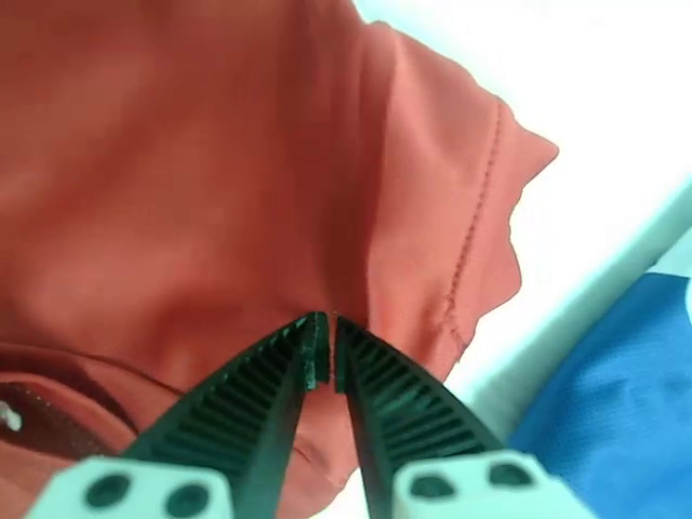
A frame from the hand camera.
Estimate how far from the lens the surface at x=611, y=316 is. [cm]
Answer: 15.8
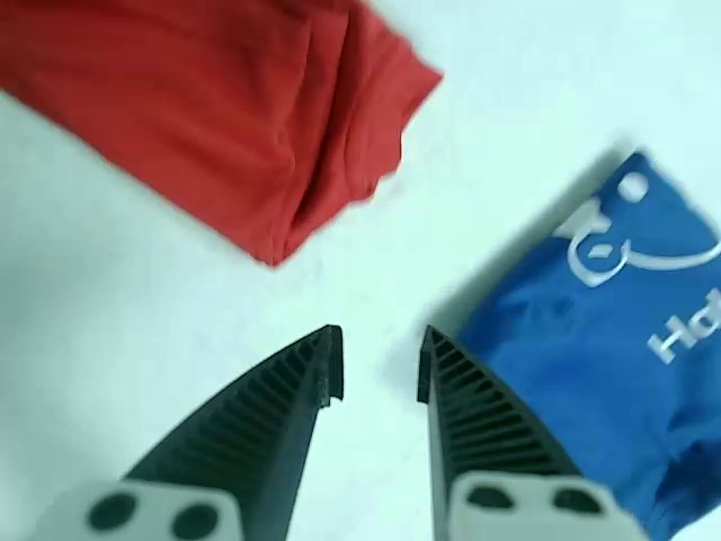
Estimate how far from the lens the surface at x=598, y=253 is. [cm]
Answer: 22.5
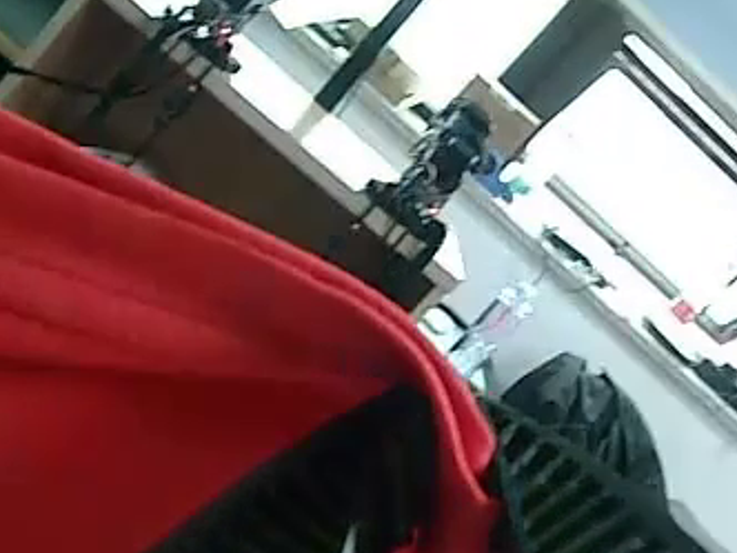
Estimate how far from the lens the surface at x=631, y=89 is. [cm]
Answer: 226.5
